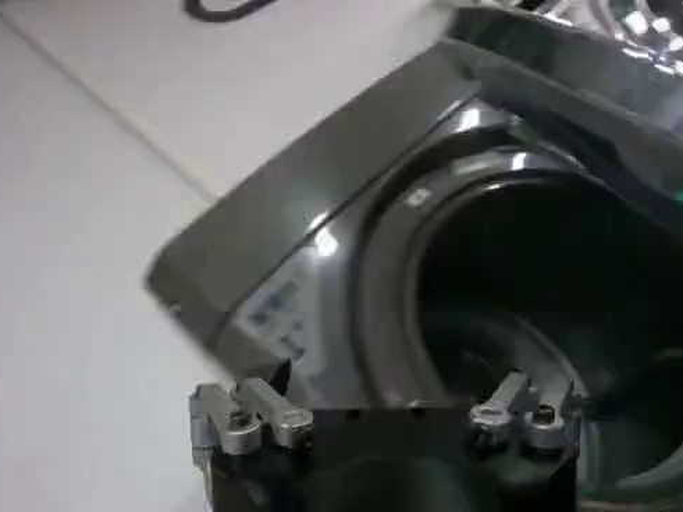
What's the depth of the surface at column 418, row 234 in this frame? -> 60.6 cm
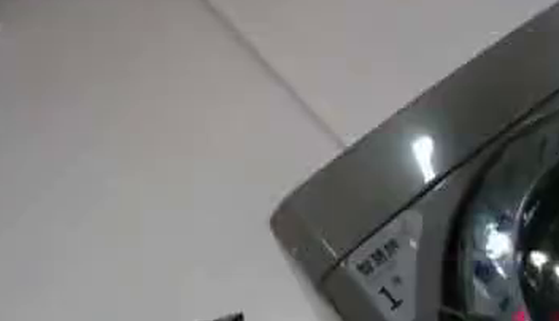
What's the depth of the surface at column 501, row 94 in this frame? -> 76.7 cm
